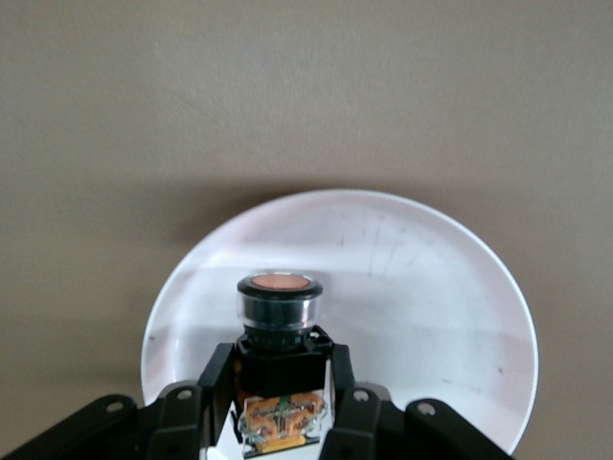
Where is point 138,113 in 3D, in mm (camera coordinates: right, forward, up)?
(-77, 167, 54)

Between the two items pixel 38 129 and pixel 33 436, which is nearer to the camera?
pixel 38 129

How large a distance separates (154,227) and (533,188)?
181mm

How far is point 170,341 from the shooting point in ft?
0.579

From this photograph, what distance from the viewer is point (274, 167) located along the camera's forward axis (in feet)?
0.564

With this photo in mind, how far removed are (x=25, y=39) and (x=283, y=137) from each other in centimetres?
12.0

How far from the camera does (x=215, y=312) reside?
17.9cm

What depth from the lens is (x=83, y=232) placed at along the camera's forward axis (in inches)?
7.01

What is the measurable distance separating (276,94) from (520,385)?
0.587ft

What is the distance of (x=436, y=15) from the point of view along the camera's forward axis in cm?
15.9

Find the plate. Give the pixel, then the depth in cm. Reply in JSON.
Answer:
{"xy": [431, 308], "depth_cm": 18.1}

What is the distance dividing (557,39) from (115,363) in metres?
0.262

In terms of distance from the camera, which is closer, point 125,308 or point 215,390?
point 215,390

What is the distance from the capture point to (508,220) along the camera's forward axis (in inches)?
6.96

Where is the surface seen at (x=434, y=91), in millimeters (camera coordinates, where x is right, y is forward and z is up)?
(56, 165, 63)

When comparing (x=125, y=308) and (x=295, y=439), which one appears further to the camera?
(x=125, y=308)

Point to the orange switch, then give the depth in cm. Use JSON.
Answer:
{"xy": [278, 321], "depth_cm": 13.9}

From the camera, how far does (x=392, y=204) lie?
16.0 cm

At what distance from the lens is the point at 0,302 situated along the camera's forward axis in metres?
0.185
